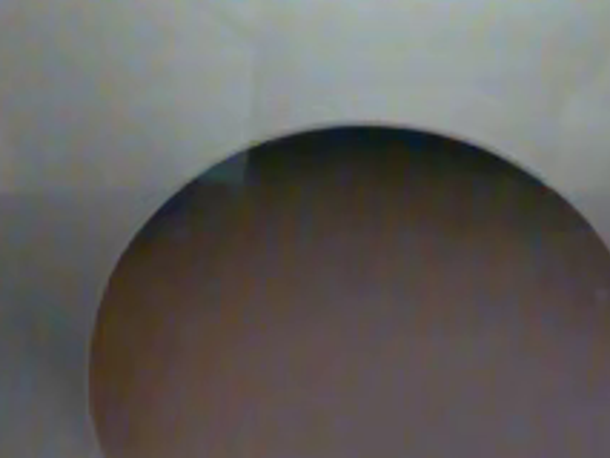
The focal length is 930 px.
The distance from the camera to the point at (359, 379) is 8.2 cm.
The camera depth at the point at (473, 153) is 7.6 cm.
The camera is separated from the point at (299, 38) by 7.5 cm.
A string stretched from the point at (473, 153) to the point at (502, 281) would measure 1.1 cm.
distance from the point at (58, 150) to the point at (299, 38) is roughly 2.2 cm
From the lens, the point at (502, 281) is about 7.9 cm away.
From the viewpoint of this photo, the point at (58, 150) is 7.9 cm away.
The camera sees the point at (333, 196) at a depth of 7.8 cm.
